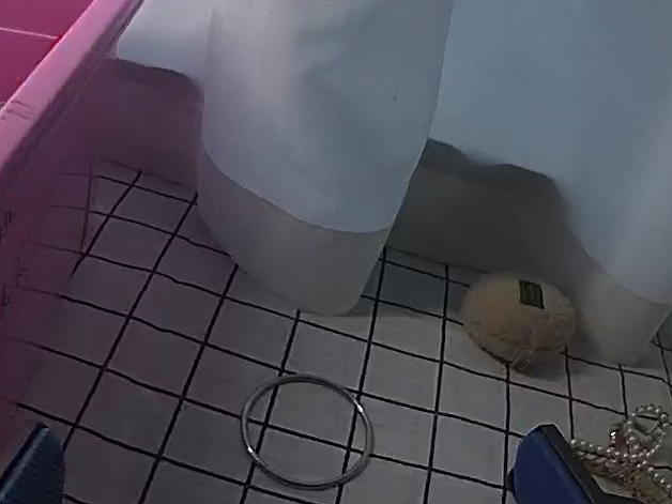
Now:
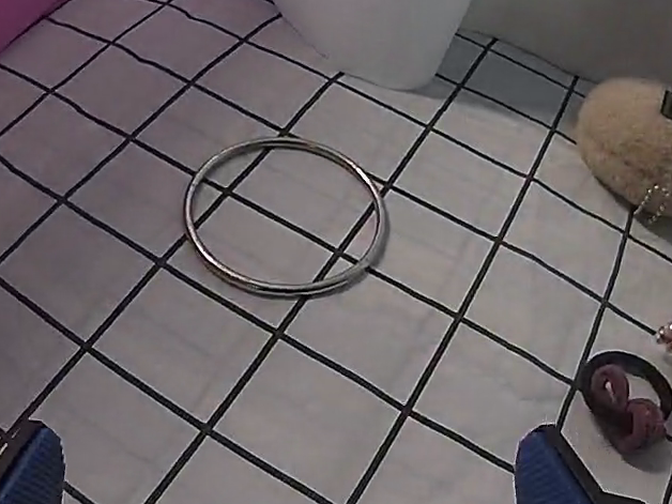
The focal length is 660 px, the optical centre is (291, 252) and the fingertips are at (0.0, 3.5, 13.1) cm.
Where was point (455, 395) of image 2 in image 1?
out of view
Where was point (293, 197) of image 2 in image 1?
[307, 417]
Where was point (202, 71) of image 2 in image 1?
[207, 331]
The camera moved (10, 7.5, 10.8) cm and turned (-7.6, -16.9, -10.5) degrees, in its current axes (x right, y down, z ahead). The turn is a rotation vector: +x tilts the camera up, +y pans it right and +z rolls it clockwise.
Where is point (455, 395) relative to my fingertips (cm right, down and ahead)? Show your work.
Same point in image 1: out of view, so can't triangulate
Depth by eye ≈ 20.0 cm
Right of the camera ≈ 5.2 cm
Down from the camera ≈ 4.5 cm
From the fingertips = (right, down, depth) - fingertips = (5.2, 4.5, 20.0) - (0.0, 3.5, 13.1) = (5.2, 1.0, 6.9) cm
Is that point where the fingertips would close? no
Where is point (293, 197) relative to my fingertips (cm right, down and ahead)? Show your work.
Same point in image 1: (307, 417)
Lens distortion: small
Corrected for the turn = (307, 417) rotated by (7.6, 16.9, 10.5) degrees = (482, 350)
Shift in x = 482 - 293 = 189 px
Pixels from centre = 482 - 291 = 191 px
Depth = (focal length · move right - pixels from centre · move ahead) / shift = (660 · 10 - 191 · 10.8) / 189 = (6600 - 2062.8) / 189 = 4537.2 / 189 = 24.0 cm
Right of the camera = (x - centre x) · depth / focal length = (293 - 291) · 24.0 / 660 = 0.1 cm
Down from the camera = (y - centre y) · depth / focal length = (197 - 252) · 24.0 / 660 = -2.0 cm
From the fingertips = (right, down, depth) - fingertips = (0.1, -2.0, 24.0) - (0.0, 3.5, 13.1) = (0.1, -5.5, 10.9) cm
Is that point where the fingertips would close? no
